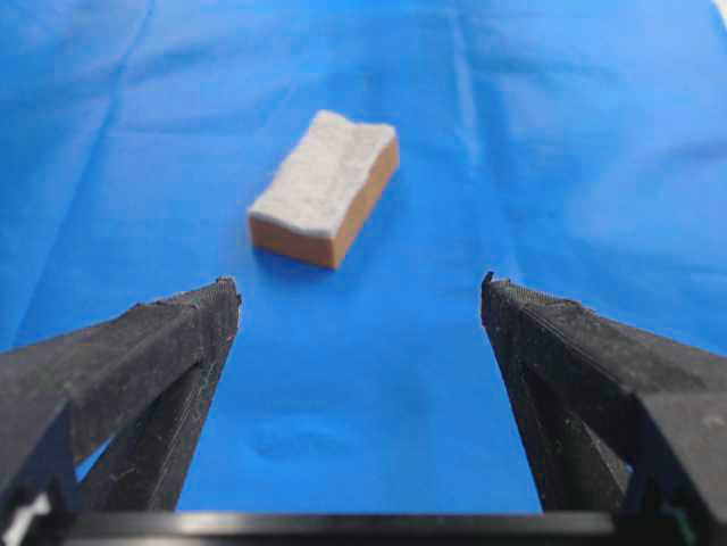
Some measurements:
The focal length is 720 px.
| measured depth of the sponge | 43.0 centimetres |
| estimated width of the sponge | 6.2 centimetres |
